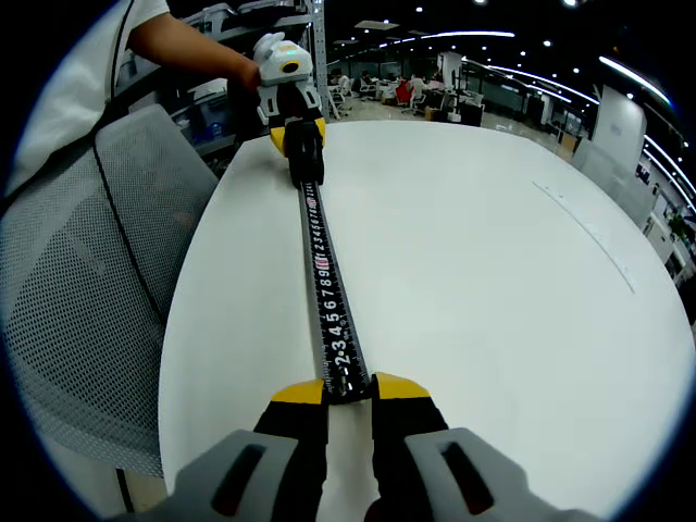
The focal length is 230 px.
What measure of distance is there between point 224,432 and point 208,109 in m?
1.453

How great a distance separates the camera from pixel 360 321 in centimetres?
15.7

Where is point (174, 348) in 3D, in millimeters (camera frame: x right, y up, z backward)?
(-144, -65, -137)

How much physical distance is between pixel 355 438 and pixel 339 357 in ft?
0.165

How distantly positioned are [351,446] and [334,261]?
0.134 metres

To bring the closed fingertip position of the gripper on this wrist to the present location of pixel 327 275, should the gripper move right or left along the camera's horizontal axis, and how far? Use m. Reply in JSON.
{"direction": "left", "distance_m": 0.023}

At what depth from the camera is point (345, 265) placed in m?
0.192

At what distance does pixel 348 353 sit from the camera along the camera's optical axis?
12.7 centimetres

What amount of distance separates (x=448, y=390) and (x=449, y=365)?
0.017 meters

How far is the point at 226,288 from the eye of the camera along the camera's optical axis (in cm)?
17.8

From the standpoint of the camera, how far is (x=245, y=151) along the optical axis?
1.473 feet

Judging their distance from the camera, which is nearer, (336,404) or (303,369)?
(336,404)

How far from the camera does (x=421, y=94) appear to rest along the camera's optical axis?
3.521m

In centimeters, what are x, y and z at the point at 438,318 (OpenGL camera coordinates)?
(6.2, -3.6, -15.6)

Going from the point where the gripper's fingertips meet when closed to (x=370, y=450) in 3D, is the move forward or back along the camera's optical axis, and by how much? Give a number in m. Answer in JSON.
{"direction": "back", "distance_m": 0.028}

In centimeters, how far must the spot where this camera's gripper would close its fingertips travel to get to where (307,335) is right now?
4.6

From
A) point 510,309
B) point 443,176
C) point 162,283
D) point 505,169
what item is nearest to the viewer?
point 510,309

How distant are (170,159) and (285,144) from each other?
0.180 metres

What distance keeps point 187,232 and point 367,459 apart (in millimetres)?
319

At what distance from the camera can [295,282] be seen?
0.182m

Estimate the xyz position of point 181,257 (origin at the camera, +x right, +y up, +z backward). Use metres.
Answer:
(-0.213, 0.014, -0.228)

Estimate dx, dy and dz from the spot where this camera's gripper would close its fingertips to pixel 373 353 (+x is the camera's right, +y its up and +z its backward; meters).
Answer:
(0.009, 0.007, -0.015)

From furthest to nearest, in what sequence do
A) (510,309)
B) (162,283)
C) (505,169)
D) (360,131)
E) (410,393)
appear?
(360,131) → (505,169) → (162,283) → (510,309) → (410,393)

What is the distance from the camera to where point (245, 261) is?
200 millimetres

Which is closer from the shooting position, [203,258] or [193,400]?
[193,400]

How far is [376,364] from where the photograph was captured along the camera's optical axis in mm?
135

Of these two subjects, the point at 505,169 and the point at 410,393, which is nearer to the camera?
the point at 410,393
